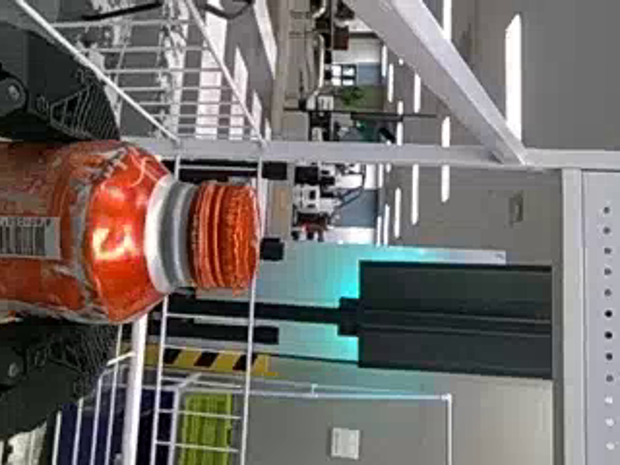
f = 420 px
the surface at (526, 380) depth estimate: 1.92 meters
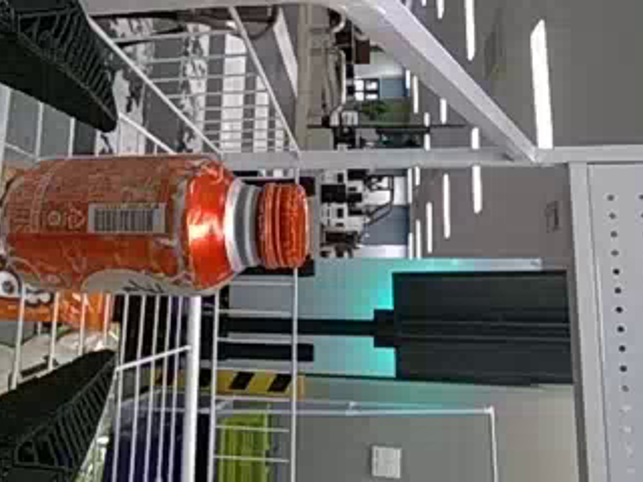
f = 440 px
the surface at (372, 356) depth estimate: 1.90 meters
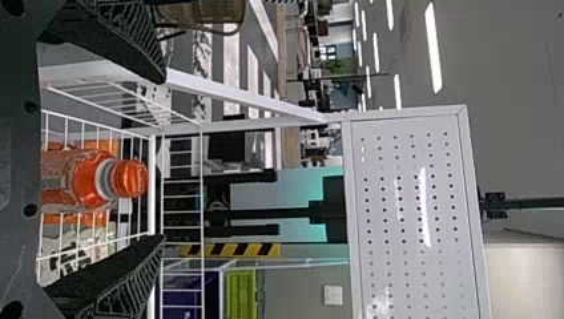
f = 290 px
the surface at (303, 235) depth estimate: 1.98 meters
